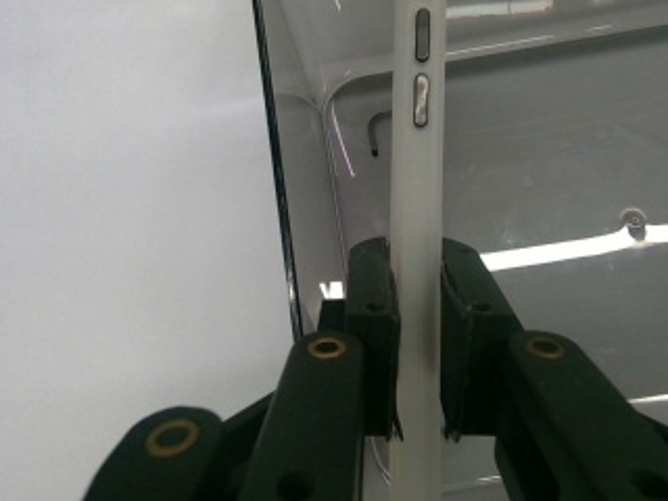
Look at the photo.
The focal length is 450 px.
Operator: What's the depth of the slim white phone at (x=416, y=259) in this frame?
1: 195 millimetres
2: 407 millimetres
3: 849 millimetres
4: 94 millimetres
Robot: 4
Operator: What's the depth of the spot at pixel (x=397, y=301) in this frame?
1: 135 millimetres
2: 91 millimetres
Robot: 2
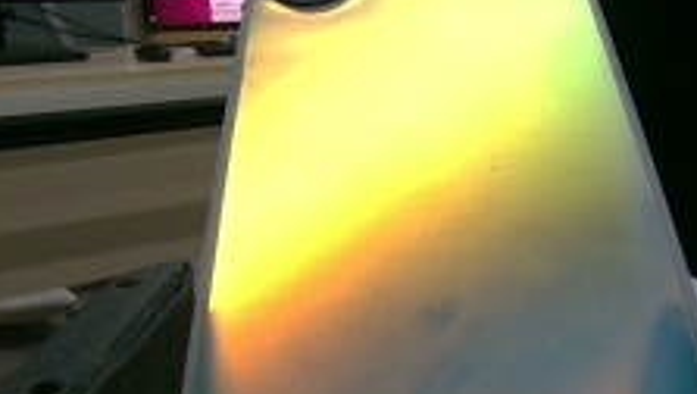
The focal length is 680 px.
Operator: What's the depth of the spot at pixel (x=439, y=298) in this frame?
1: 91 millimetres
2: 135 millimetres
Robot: 1
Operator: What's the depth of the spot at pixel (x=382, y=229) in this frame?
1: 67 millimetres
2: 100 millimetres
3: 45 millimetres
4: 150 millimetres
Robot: 2
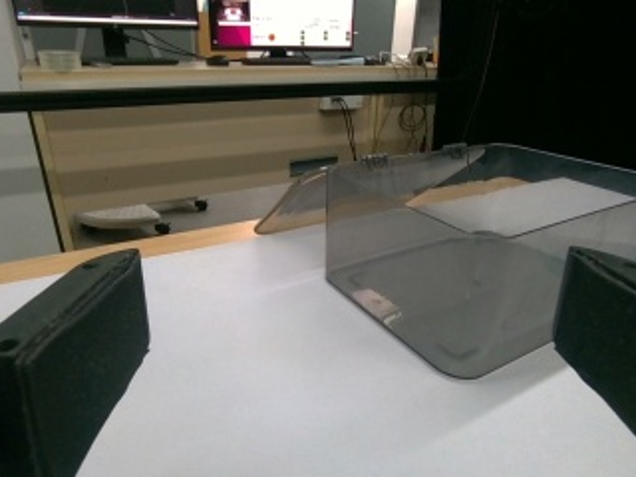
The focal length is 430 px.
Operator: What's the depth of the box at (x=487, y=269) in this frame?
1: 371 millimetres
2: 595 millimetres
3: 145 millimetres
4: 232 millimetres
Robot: 4
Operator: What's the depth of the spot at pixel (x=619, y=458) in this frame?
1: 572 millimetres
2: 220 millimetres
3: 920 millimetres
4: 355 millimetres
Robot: 2
